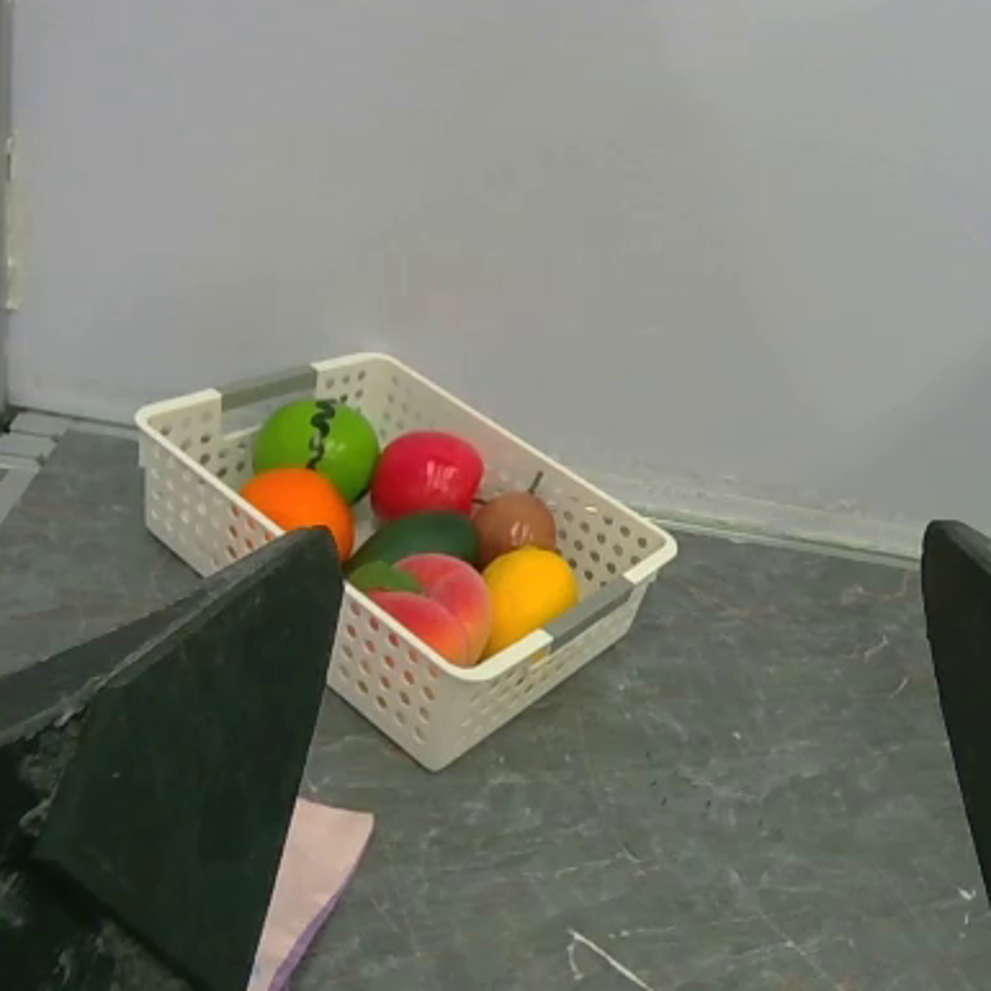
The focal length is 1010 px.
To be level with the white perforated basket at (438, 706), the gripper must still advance 13 cm.
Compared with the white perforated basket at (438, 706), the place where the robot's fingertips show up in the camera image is higher.
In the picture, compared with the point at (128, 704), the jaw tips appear higher.
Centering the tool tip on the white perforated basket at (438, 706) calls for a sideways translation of 10 cm to the left.
